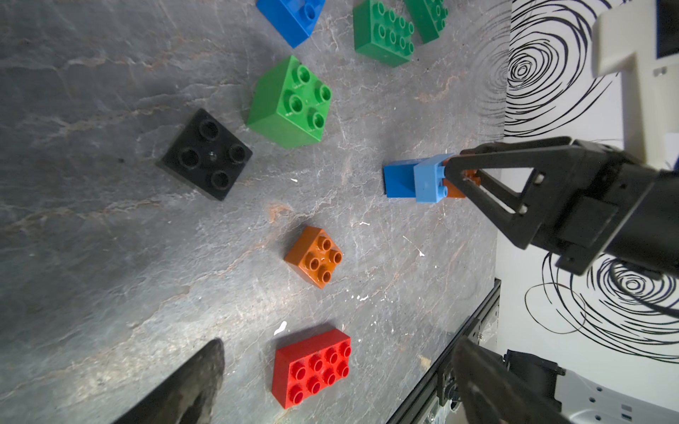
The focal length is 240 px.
Is the gripper going to be short of the blue brick at (x=291, y=15) even after moving 9 centimeters in the direction it points? Answer: Yes.
Horizontal and vertical move so the jaws point at the green square brick at (x=291, y=102) (cm)? No need to be exact. Answer: Left 2 centimeters / up 8 centimeters.
How should the TCP move vertically in its camera image, up or down, to point straight at the blue brick at (x=291, y=15)? Answer: Up.
right shift needed to reach the blue brick at (x=291, y=15)? Answer: No.
With 9.6 centimeters more along my pointing direction, would I still be short of the green square brick at (x=291, y=102)? Answer: No.
